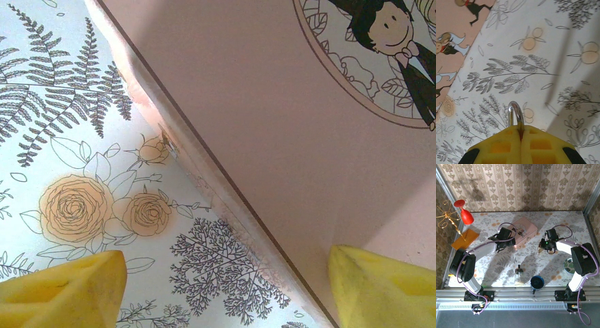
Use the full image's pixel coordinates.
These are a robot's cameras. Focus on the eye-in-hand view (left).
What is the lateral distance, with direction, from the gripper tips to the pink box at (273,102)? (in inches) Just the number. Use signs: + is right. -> 0.7
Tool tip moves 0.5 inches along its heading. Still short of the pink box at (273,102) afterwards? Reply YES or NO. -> YES
